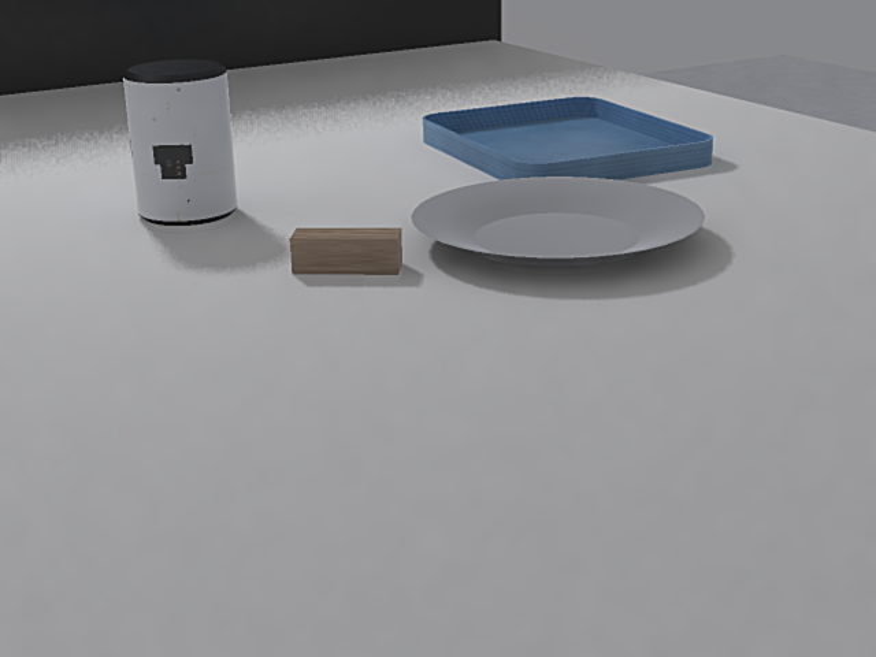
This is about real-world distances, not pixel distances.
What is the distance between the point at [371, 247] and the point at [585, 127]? 440mm
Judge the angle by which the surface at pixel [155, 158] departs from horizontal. 90 degrees
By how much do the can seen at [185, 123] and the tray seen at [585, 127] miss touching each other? 211mm
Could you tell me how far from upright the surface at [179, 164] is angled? 0 degrees
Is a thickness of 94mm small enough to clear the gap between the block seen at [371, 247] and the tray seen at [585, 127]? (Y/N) Y
